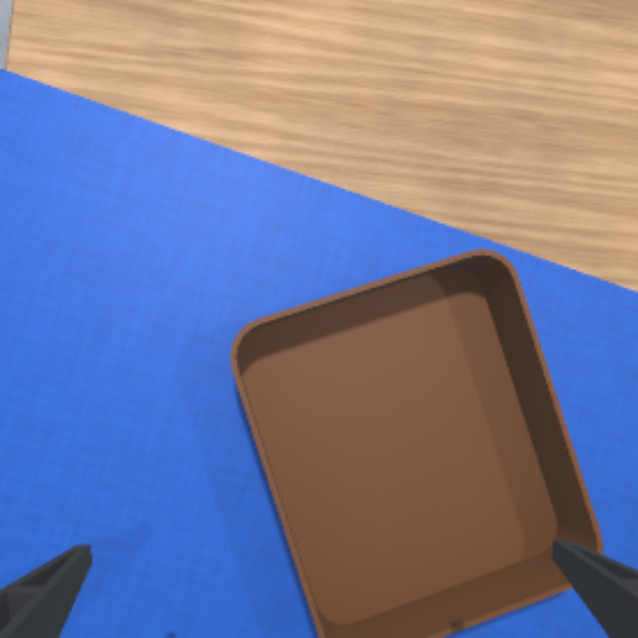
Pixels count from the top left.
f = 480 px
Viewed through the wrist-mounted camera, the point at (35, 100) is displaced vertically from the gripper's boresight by twelve centimetres up.
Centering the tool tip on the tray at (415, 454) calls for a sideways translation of five centimetres right.
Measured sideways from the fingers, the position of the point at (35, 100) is eleven centimetres left.
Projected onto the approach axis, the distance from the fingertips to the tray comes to eleven centimetres.
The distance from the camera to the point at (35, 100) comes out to twenty centimetres.
